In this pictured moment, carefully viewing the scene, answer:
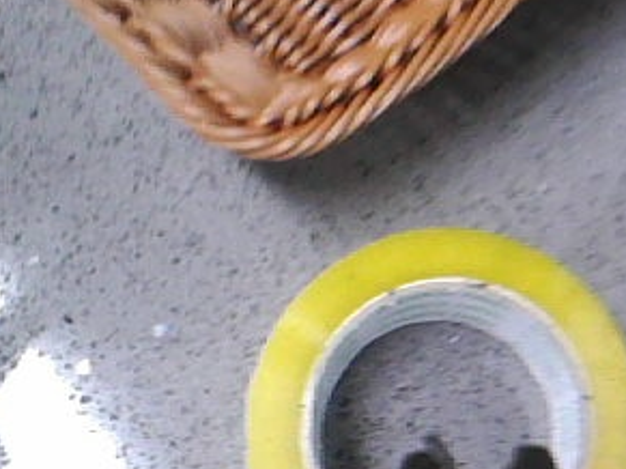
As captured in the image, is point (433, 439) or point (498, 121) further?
point (498, 121)

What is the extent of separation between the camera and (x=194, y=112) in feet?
0.960

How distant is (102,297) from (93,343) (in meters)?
0.015

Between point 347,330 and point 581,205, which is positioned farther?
point 581,205

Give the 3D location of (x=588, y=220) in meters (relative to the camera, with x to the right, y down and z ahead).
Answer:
(0.092, -0.005, 0.347)

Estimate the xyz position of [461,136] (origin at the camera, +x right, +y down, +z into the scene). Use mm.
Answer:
(50, -34, 357)

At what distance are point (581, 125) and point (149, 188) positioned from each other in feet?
0.483

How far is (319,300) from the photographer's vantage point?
299mm

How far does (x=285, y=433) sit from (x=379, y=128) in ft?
0.380

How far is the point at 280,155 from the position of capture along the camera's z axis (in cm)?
29.0

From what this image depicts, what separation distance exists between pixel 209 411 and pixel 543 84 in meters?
0.157

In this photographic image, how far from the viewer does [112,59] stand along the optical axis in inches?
14.61

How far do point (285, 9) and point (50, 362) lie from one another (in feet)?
0.444

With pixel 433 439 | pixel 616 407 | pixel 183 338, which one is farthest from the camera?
pixel 183 338

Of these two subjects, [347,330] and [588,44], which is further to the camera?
[588,44]

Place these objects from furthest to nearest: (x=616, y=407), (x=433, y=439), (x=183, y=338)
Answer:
(x=183, y=338), (x=433, y=439), (x=616, y=407)

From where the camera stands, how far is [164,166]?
14.17 inches

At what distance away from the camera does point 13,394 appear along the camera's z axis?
34.3cm

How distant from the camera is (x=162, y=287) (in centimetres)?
35.0

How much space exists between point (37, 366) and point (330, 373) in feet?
0.315

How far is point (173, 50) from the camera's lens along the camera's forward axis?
296 millimetres

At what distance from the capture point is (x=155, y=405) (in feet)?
1.115

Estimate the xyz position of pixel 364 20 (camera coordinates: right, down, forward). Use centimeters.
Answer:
(1.7, -7.2, 35.4)
